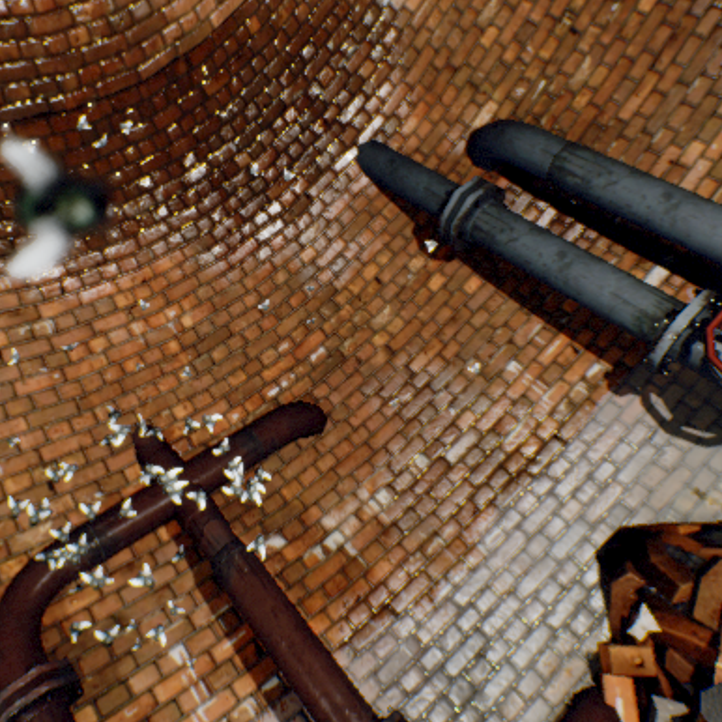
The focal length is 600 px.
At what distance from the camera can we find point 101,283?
10.9ft

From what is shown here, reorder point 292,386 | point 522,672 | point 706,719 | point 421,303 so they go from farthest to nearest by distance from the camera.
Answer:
point 421,303 → point 292,386 → point 522,672 → point 706,719

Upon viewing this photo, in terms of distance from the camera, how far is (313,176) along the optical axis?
3934mm

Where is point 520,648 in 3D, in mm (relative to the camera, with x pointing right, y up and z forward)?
(765, -1411, 3325)

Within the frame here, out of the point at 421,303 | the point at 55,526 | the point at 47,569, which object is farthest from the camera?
the point at 421,303

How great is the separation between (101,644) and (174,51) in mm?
3045

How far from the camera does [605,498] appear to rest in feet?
12.0

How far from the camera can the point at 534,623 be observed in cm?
340

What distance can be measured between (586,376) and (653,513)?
0.81 m

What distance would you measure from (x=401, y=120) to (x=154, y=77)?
5.57 ft

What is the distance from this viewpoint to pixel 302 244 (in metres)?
3.99

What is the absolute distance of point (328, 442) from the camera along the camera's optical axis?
3.83 m

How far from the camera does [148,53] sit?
115 inches

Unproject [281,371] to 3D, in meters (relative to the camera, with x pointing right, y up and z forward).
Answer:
(-0.54, -0.05, 3.89)

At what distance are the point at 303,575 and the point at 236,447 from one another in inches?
30.3

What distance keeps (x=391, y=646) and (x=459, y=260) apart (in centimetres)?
238

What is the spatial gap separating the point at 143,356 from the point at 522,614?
250cm

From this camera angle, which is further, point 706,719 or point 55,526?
point 55,526

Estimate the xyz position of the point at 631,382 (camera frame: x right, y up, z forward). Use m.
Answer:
(1.57, -0.10, 3.85)

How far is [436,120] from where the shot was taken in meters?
4.08

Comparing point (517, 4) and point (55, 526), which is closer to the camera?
point (55, 526)

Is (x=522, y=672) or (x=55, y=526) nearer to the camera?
(x=55, y=526)

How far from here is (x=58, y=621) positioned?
9.18ft
